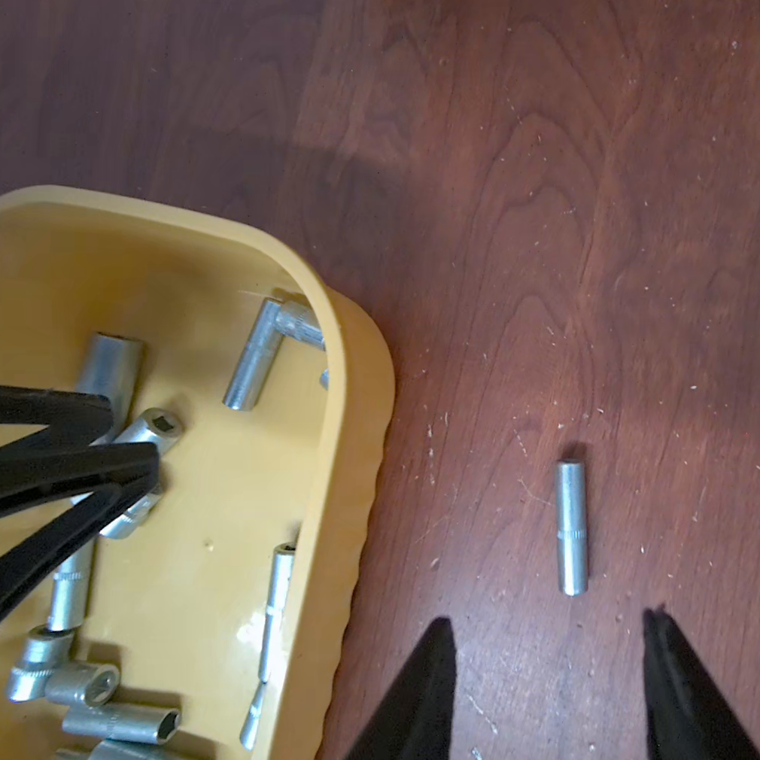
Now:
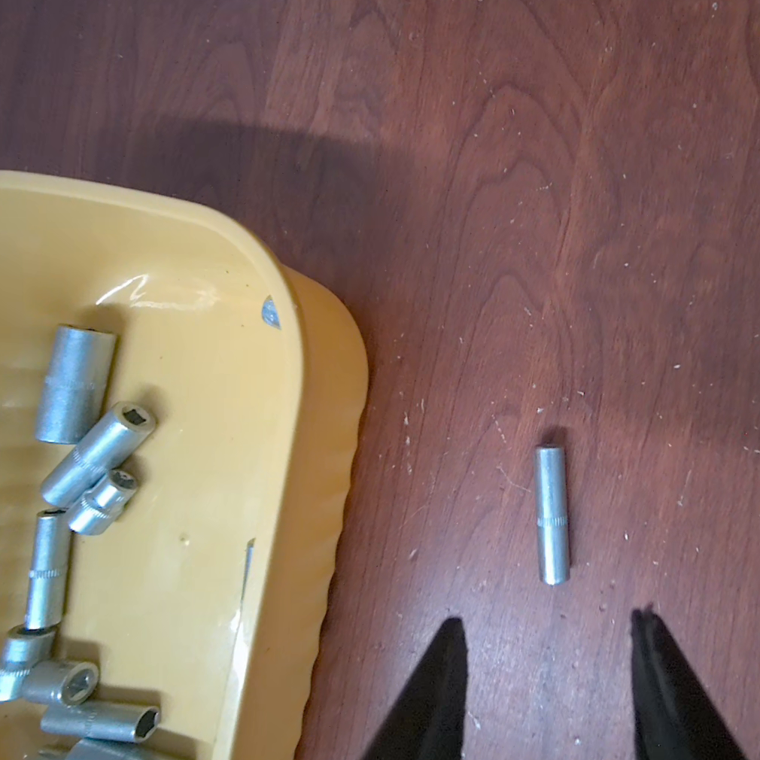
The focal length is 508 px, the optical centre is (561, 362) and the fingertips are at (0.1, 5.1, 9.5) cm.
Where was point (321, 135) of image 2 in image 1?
[351, 155]
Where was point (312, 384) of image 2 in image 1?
[352, 400]
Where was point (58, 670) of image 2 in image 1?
[80, 671]
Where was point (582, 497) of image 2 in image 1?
[601, 511]
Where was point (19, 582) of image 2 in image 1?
[43, 585]
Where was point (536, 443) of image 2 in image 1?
[556, 458]
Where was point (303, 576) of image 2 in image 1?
[334, 584]
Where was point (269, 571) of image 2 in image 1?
[309, 580]
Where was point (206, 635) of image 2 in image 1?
[228, 639]
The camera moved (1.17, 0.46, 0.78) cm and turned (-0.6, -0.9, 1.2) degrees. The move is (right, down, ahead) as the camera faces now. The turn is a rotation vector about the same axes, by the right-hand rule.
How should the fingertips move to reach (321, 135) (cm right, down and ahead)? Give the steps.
Match in image 1: (351, 155)
Lens distortion: small
Without the rotation = (351, 155) rotated by (0.6, 0.9, -1.2) degrees = (355, 154)
Parallax in x = 355 - 321 = 34 px
Pixels from centre = 355 - 561 = -206 px
Depth = (focal length * move right - pixels from centre * move ahead) / parallax = (508 * 1.17 - (-206) * 0.78) / 34 = (594.36 - (-160.68)) / 34 = 755.04 / 34 = 22.2 cm
Right of the camera: about -10.5 cm
Down from the camera: about -9.3 cm
From the fingertips = (right, down, depth) - fingertips = (-10.5, -9.3, 22.2) - (0.1, 5.1, 9.5) = (-10.6, -14.4, 12.7) cm
Between the fingers? no
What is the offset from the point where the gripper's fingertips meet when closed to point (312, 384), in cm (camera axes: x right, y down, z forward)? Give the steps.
Match in image 1: (352, 400)
Lens distortion: small
Without the rotation = (352, 400) rotated by (0.6, 0.9, -1.2) degrees = (362, 399)
Parallax in x = 362 - 312 = 50 px
Pixels from centre = 362 - 561 = -199 px
Depth = (focal length * move right - pixels from centre * move ahead) / parallax = (508 * 1.17 - (-199) * 0.78) / 50 = (594.36 - (-155.22)) / 50 = 749.58 / 50 = 15.0 cm
Right of the camera = (x - centre x) * depth / focal length = (312 - 561) * 15.0 / 508 = -7.4 cm
Down from the camera = (y - centre y) * depth / focal length = (384 - 362) * 15.0 / 508 = 0.6 cm
From the fingertips = (right, down, depth) - fingertips = (-7.4, 0.6, 15.0) - (0.1, 5.1, 9.5) = (-7.5, -4.5, 5.5) cm
Between the fingers? no
